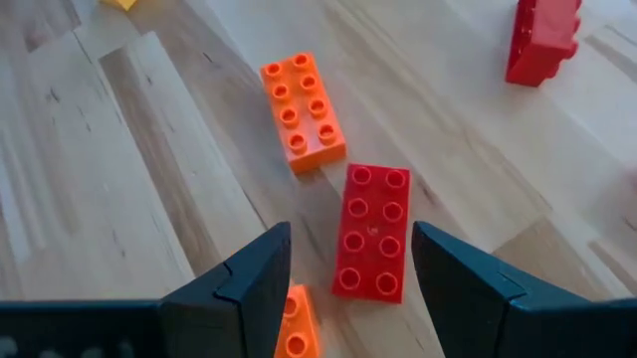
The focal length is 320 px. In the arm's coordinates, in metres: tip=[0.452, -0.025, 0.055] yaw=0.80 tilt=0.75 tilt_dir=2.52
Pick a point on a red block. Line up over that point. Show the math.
Red block: pixel (372, 233)
Where the gripper would land: (359, 253)
Gap right in the image ≈ 0.006 m
Gap up in the image ≈ 0.009 m
Image right, in the arm's axes = (cos(yaw), sin(yaw)) = (cos(0.80), sin(0.80)) = (0.697, 0.717)
Image up, in the arm's axes = (-sin(yaw), cos(yaw)) = (-0.717, 0.697)
Move = gap right × image right + gap up × image up = 0.006 × (0.697, 0.717) + 0.009 × (-0.717, 0.697) = (-0.002, 0.011) m
New position = tip + move = (0.452, -0.025) + (-0.002, 0.011) = (0.450, -0.014) m
Length of the move = √((-0.002)² + 0.011²) = 0.011 m
Already lined up (within 0.02 m)? 0.011 < 0.02, so yes
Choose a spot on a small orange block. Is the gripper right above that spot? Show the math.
Small orange block: pixel (309, 127)
Where the gripper would land: (359, 253)
Gap right in the image ≈ -0.024 m
Gap up in the image ≈ 0.067 m
Image right, in the arm's axes = (cos(yaw), sin(yaw)) = (cos(0.80), sin(0.80)) = (0.697, 0.717)
Image up, in the arm's axes = (-sin(yaw), cos(yaw)) = (-0.717, 0.697)
Move = gap right × image right + gap up × image up = -0.024 × (0.697, 0.717) + 0.067 × (-0.717, 0.697) = (-0.065, 0.029) m
New position = tip + move = (0.452, -0.025) + (-0.065, 0.029) = (0.387, 0.004) m
Length of the move = √((-0.065)² + 0.029²) = 0.071 m
Lined up (within 0.02 m)? 0.071 ≥ 0.02, so no
